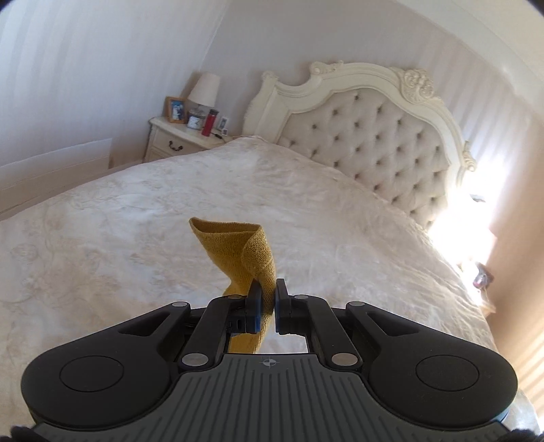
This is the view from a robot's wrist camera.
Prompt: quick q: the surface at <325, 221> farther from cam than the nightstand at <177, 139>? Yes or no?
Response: No.

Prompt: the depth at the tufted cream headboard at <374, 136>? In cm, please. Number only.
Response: 148.0

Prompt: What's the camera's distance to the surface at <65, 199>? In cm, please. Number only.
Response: 44.7

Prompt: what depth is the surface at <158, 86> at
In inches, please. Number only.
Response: 55.1

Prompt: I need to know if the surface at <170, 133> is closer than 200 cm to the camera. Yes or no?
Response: Yes.

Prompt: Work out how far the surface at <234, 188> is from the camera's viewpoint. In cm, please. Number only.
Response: 95.8

